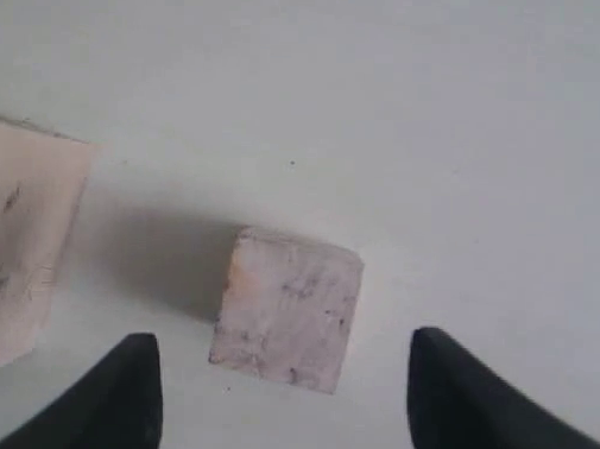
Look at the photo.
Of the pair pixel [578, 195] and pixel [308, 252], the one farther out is pixel [578, 195].
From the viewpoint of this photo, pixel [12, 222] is 16.8 cm away.
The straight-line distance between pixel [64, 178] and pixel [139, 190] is 2.7 cm.
